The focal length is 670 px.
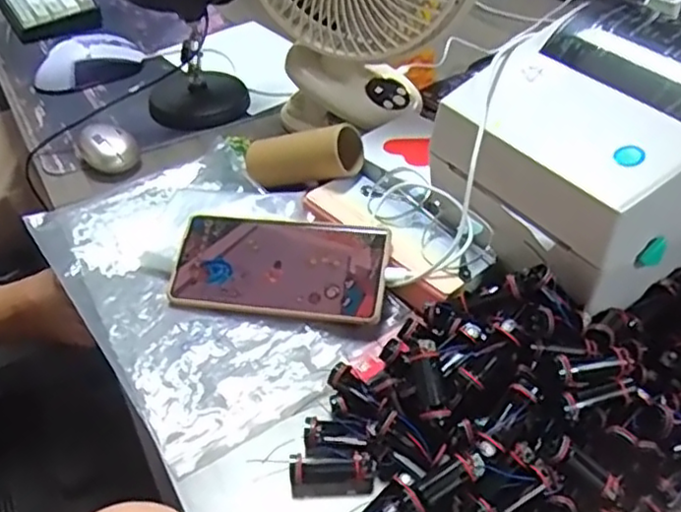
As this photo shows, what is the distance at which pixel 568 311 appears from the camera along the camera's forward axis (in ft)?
1.341

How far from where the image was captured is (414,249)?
505 mm

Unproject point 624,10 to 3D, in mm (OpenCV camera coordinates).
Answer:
(206, -178, 485)

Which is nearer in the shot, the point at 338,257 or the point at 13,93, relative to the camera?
the point at 338,257

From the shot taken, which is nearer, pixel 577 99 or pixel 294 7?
pixel 577 99

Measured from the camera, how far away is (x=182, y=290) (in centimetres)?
50.8

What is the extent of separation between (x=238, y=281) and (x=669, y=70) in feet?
1.085

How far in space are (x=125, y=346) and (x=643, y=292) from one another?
36.7cm

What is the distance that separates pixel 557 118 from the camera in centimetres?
44.8

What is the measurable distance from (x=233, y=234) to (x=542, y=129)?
24.1 cm

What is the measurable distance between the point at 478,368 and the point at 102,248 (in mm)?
334

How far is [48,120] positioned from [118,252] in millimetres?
279

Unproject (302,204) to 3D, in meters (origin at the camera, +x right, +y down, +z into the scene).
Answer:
(-0.031, -0.043, 0.551)

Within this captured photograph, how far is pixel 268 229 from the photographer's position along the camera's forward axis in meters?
0.516

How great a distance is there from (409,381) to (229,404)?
0.403 ft

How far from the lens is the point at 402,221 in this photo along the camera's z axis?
1.723 feet

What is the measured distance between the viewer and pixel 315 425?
41.3cm

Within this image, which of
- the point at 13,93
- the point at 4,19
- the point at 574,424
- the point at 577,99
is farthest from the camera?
the point at 4,19

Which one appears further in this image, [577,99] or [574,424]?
[577,99]

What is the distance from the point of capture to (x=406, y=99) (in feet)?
2.213

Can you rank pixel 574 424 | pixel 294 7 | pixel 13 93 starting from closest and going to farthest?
pixel 574 424, pixel 294 7, pixel 13 93

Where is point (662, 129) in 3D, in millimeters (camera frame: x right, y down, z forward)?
(203, -79, 420)

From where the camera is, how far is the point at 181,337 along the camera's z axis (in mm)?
486
